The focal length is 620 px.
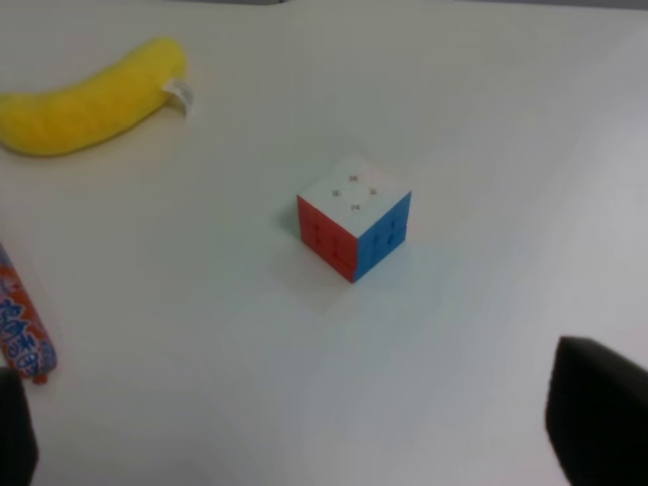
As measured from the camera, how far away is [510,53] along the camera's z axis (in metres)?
0.59

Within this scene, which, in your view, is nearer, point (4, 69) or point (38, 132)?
point (38, 132)

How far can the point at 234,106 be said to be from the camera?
54.3 centimetres

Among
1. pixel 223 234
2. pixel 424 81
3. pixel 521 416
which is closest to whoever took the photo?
pixel 521 416

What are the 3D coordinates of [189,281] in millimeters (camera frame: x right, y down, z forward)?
(-98, 18, 437)

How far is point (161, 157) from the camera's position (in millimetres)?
507

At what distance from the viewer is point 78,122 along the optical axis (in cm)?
49.0

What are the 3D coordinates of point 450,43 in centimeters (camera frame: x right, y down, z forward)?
(11.5, -20.3, 59.8)

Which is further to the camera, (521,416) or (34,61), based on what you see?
(34,61)

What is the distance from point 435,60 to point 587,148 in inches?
6.42

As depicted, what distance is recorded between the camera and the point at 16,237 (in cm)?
46.0

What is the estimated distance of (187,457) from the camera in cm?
36.7

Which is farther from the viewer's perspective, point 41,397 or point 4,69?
point 4,69

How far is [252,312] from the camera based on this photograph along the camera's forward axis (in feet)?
1.39

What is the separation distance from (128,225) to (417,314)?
224 mm

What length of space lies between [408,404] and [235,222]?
18.7 centimetres

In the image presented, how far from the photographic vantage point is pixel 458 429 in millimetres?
374

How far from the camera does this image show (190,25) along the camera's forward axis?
0.61 m

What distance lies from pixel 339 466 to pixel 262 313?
0.374ft

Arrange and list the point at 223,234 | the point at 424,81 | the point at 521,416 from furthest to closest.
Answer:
the point at 424,81 → the point at 223,234 → the point at 521,416

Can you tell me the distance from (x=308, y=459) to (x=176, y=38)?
42.6cm

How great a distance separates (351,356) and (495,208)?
16.6 cm

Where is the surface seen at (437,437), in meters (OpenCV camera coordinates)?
(0.064, 0.108, 0.371)
